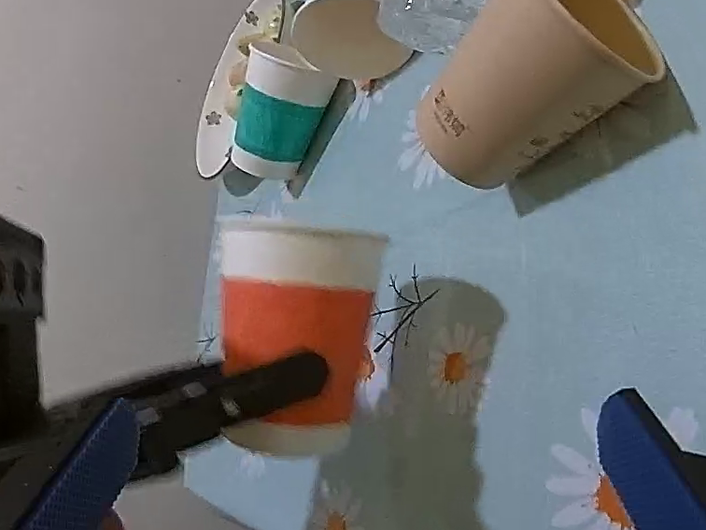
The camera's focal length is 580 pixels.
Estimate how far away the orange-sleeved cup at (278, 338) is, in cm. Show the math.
Actual span ≈ 5.6 cm
Edge pixels: (222, 330), (364, 350)
Apparent span = sqrt((364 - 222)^2 + (350 - 330)^2) = 143 px
Depth = focal length * actual span / apparent span = 580 * 5.6 / 143 = 22.7 cm
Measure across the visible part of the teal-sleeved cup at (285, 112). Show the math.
Actual span ≈ 6.1 cm
Edge pixels: (240, 104), (320, 119)
Apparent span = sqrt((320 - 240)^2 + (119 - 104)^2) = 81 px
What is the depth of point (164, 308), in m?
0.812
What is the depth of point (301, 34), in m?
0.341
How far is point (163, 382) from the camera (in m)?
0.250
